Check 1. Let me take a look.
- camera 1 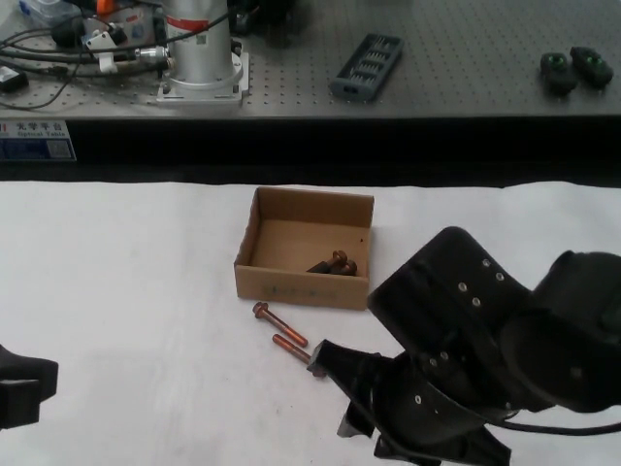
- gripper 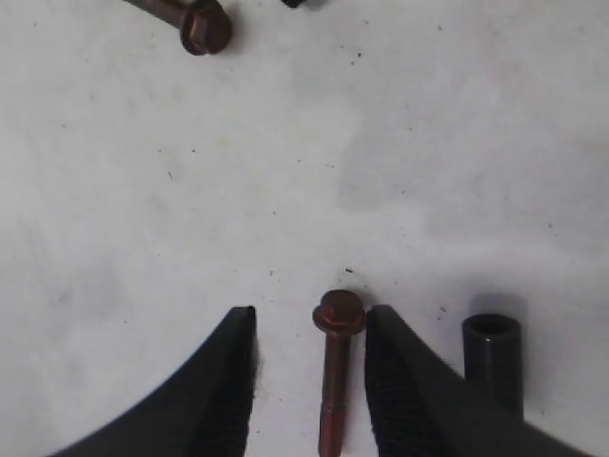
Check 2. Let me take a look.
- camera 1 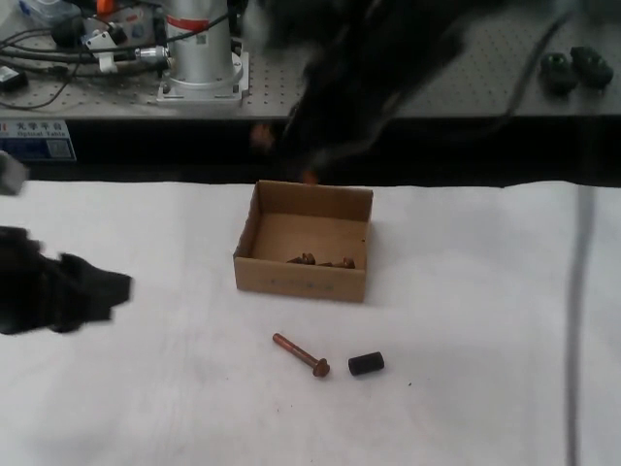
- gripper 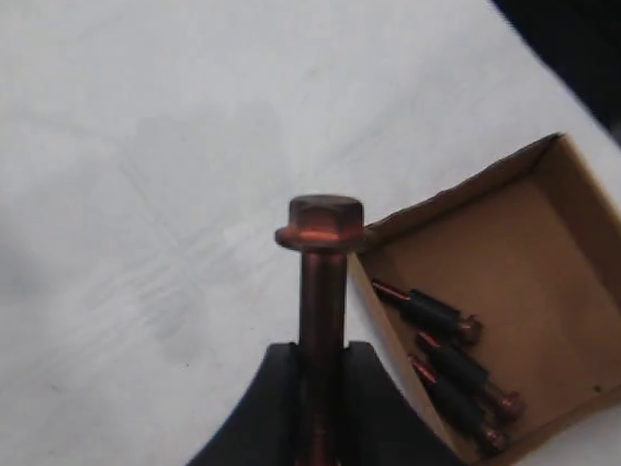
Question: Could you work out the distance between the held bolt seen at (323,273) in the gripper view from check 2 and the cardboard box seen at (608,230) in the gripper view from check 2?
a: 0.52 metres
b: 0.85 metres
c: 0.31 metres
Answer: c

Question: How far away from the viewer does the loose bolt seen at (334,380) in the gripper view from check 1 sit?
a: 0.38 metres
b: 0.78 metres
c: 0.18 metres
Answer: c

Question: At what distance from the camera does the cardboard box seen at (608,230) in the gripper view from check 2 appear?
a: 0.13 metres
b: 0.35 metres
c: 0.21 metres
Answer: b

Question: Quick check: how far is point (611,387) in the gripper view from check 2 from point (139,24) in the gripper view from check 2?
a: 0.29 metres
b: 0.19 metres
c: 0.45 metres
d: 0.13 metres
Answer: c

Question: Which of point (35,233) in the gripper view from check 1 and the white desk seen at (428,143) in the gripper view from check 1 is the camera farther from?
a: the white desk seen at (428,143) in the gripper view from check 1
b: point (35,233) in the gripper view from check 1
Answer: b

